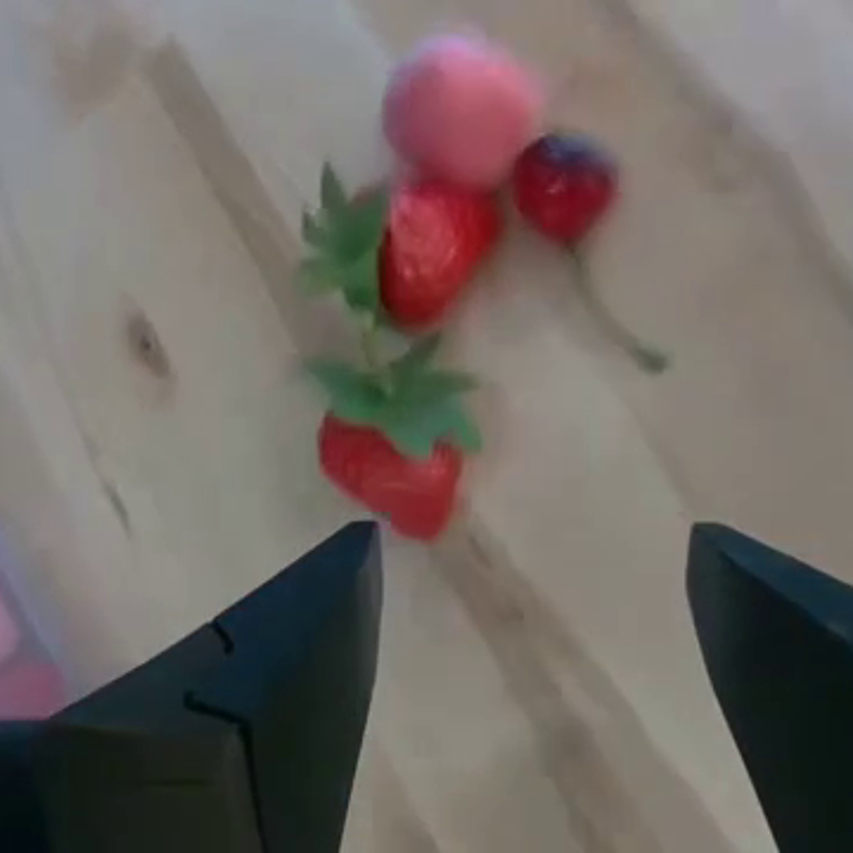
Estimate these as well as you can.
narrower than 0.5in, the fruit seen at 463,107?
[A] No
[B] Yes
[A] No
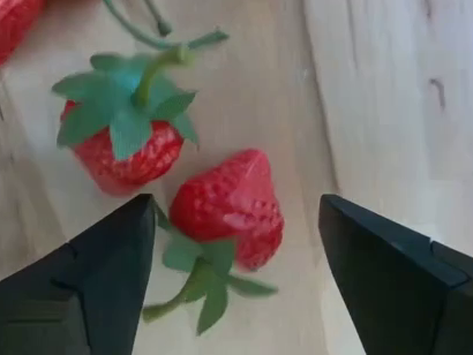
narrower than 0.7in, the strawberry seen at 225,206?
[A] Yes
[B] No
[B] No
